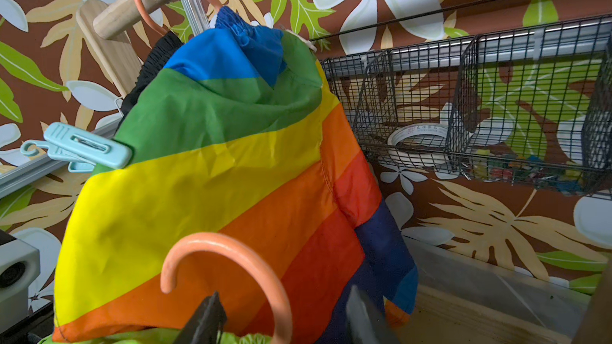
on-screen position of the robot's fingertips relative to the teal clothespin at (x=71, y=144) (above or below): Below.
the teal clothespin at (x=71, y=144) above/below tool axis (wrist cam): Up 1.2 inches.
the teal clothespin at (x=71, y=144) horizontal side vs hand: Left.
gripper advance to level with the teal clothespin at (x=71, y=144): 2.9 inches.
